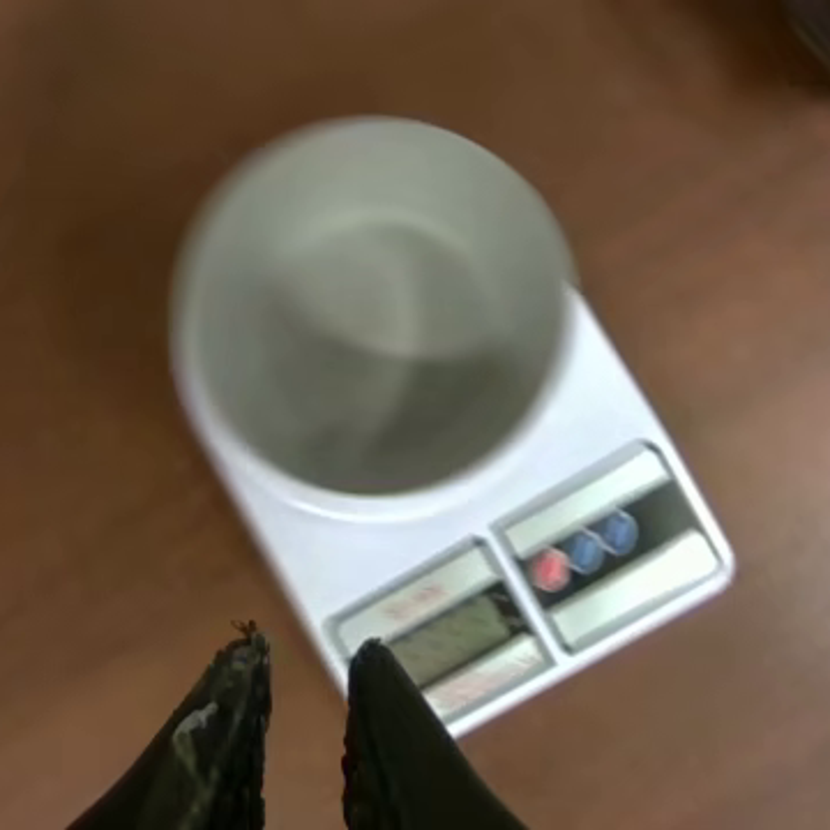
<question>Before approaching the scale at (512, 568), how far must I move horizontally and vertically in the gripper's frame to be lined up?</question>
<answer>right 7.4cm and down 10.6cm</answer>
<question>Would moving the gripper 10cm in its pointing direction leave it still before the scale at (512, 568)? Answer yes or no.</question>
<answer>yes</answer>
